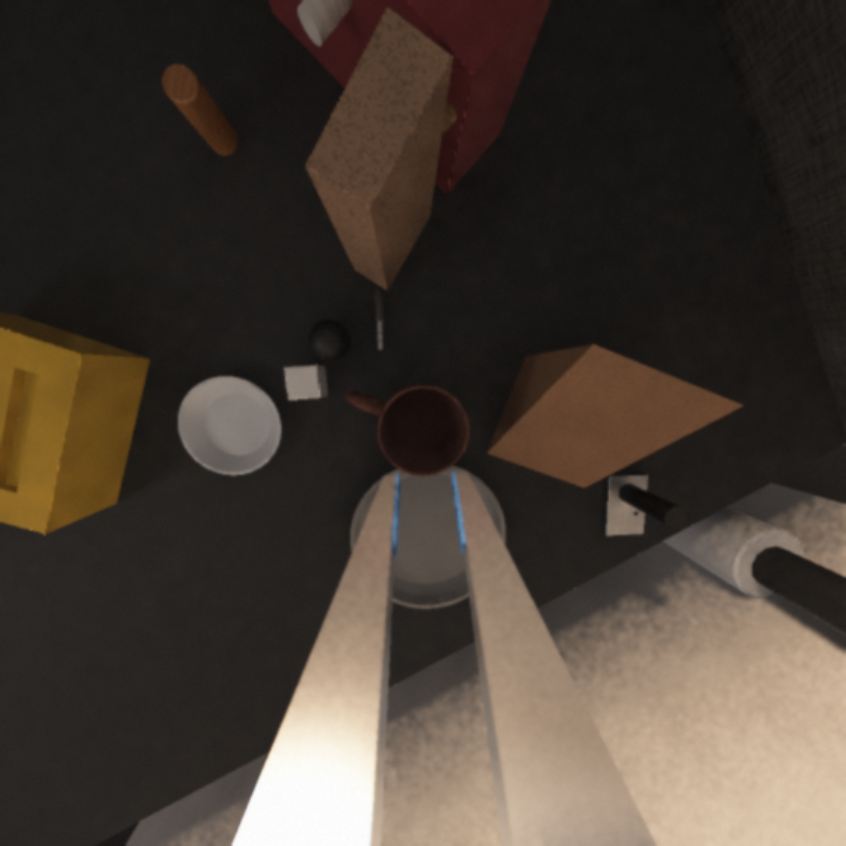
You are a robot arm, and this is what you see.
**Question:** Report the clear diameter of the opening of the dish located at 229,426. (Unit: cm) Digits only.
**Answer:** 9.6

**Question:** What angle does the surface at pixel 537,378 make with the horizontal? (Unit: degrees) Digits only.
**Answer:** 90

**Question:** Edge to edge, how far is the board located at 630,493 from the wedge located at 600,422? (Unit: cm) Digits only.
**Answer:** 1.5

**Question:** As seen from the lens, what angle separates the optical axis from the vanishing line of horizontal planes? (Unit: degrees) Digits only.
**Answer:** 81

